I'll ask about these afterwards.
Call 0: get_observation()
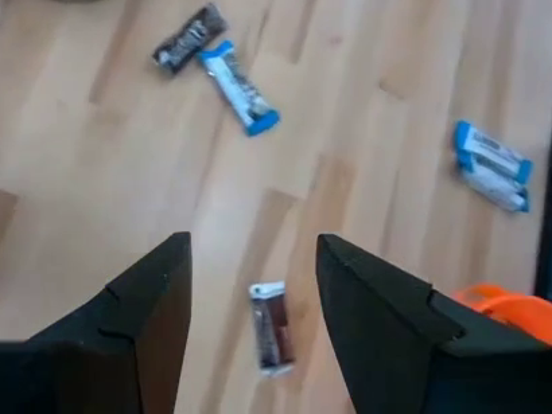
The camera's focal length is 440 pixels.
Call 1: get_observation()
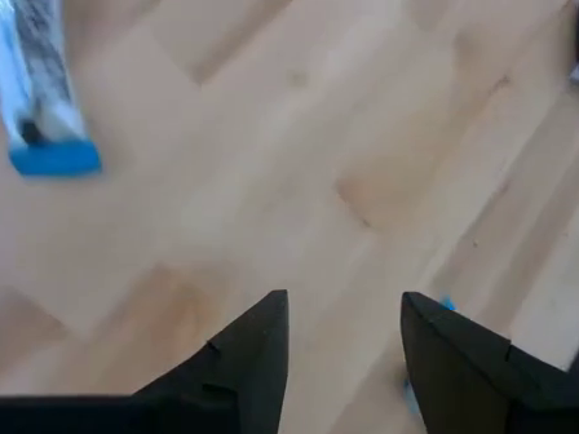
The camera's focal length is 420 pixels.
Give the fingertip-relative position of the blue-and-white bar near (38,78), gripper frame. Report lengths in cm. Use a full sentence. The TCP reaches the blue-and-white bar near (38,78) after a tool-frame translation of 12.4 cm left, 5.9 cm up and 9.0 cm forward.
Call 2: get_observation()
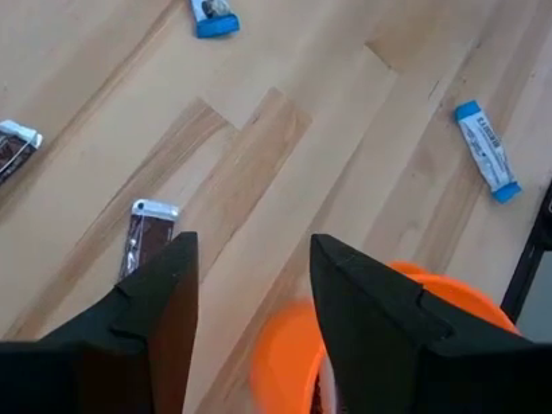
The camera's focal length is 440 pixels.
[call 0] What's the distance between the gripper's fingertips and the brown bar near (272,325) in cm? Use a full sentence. The brown bar near (272,325) sits 28.9 cm from the gripper's fingertips.
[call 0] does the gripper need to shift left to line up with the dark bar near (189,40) Yes.
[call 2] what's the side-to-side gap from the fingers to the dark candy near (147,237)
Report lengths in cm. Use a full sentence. The off-center distance of the dark candy near (147,237) from the gripper centerline is 5.7 cm left.
